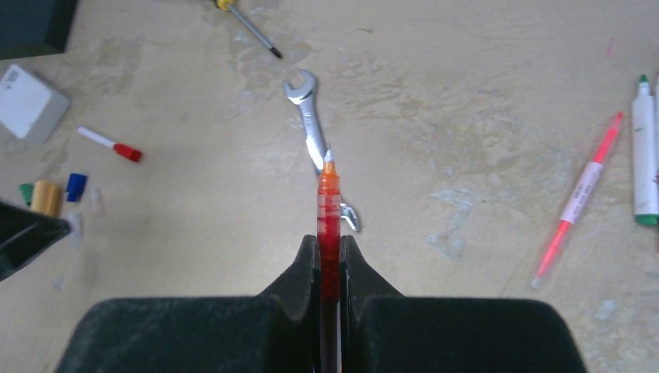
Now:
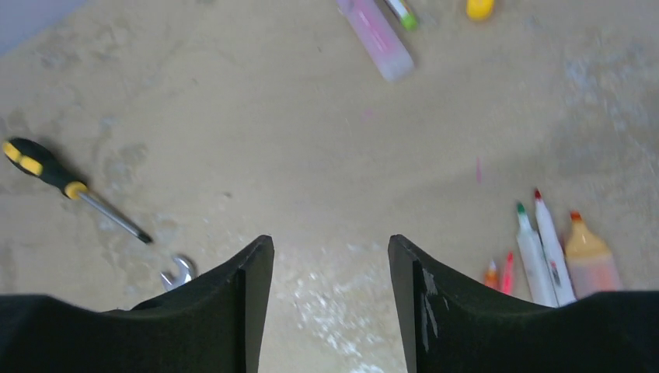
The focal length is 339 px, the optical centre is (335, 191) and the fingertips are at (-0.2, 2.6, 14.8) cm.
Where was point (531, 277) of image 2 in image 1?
[637, 130]
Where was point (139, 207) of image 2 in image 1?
[278, 29]
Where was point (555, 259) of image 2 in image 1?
out of view
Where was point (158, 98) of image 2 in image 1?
out of view
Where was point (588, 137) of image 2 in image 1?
out of view
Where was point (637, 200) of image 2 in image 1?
out of view
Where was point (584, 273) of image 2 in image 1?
out of view
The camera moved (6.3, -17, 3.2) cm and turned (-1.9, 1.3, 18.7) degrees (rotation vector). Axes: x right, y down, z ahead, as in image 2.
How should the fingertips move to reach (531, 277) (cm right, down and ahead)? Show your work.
Match in image 1: (637, 130)
Lens distortion: small
Corrected for the turn = (637, 130) rotated by (1.9, -1.3, -18.7) degrees = (590, 28)
Shift in y = 28 - 277 = -249 px
Pixels from centre = 28 - 191 = -163 px
Depth = (focal length * move down - pixels from centre * move ahead) / shift = (339 * (-17) - (-163) * 3.2) / (-249) = (-5763 - (-521.6)) / (-249) = -5241.4 / (-249) = 21.0 cm
Right of the camera ~ 12.3 cm
Down from the camera ~ 5.4 cm
From the fingertips = (right, down, depth) - fingertips = (12.3, 5.4, 21.0) - (-0.2, 2.6, 14.8) = (12.5, 2.8, 6.2) cm
Between the fingers? no
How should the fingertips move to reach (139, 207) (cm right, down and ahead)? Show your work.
Match in image 1: (278, 29)
Lens distortion: small
Corrected for the turn = (278, 29) rotated by (1.9, -1.3, -18.7) degrees = (217, 43)
Shift in y = 43 - 207 = -164 px
Pixels from centre = 43 - 191 = -148 px
Depth = (focal length * move down - pixels from centre * move ahead) / shift = (339 * (-17) - (-148) * 3.2) / (-164) = (-5763 - (-473.6)) / (-164) = -5289.4 / (-164) = 32.3 cm
Right of the camera ~ -18.9 cm
Down from the camera ~ 1.6 cm
From the fingertips = (right, down, depth) - fingertips = (-18.9, 1.6, 32.3) - (-0.2, 2.6, 14.8) = (-18.7, -1.0, 17.5) cm
Between the fingers? no
